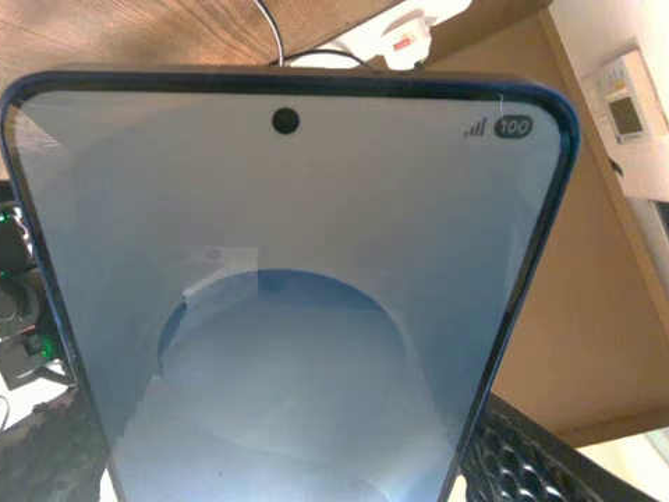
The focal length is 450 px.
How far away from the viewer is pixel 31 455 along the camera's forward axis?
0.069 meters

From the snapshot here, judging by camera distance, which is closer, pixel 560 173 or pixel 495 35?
pixel 560 173

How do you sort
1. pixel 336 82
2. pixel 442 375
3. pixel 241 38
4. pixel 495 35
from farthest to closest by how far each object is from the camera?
pixel 495 35
pixel 241 38
pixel 442 375
pixel 336 82

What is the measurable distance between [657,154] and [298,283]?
0.800 m

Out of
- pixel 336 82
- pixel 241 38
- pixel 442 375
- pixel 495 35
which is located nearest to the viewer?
pixel 336 82

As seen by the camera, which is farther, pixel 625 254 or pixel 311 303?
pixel 625 254

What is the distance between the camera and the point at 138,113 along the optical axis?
60 mm

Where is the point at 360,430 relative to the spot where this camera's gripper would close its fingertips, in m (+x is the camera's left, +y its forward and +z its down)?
(-0.015, -0.004, 0.002)

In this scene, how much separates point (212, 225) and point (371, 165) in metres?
0.026

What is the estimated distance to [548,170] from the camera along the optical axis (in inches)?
2.70

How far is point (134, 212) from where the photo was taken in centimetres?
6.7

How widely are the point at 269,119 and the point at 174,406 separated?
58mm

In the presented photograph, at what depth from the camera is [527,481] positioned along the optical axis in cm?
8.1

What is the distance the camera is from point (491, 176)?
68 mm

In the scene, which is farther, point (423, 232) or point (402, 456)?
point (402, 456)

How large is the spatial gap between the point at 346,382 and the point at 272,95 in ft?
0.173

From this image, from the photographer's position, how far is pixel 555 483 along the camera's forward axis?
0.072m

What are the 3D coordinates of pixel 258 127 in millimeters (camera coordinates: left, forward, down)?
(11, 62, -17)

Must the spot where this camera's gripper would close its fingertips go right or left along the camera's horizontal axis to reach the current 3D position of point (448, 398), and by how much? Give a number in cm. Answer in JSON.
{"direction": "right", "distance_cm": 3.1}

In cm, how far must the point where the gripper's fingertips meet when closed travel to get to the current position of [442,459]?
3.3

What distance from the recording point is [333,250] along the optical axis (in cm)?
7.2

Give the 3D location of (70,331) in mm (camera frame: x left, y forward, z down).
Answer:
(46, 75, 14)

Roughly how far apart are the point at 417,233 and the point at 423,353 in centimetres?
2.4

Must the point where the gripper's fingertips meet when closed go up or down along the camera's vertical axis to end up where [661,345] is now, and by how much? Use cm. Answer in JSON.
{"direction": "down", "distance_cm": 14.0}

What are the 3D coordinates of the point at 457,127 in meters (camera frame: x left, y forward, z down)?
(-0.017, 0.065, -0.017)

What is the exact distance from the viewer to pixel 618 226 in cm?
86.6

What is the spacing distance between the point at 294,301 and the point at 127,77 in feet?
0.139
